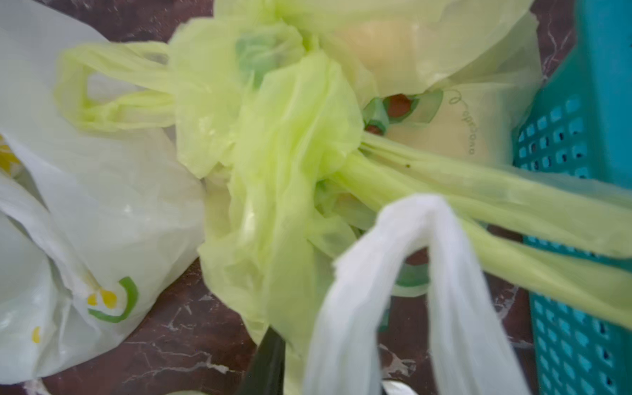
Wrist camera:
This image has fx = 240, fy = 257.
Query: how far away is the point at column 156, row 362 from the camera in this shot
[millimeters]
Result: 216
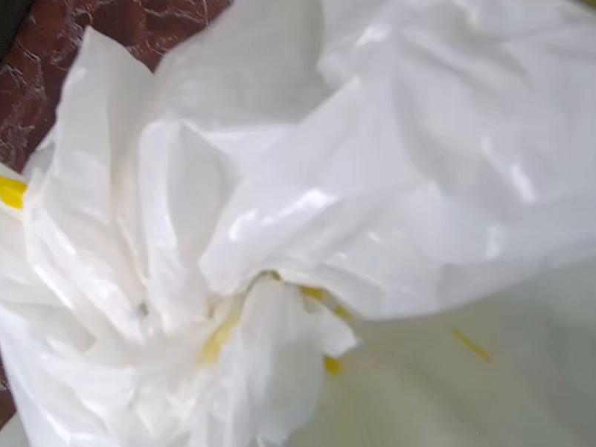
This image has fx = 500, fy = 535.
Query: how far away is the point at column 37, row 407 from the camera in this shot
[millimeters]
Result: 108
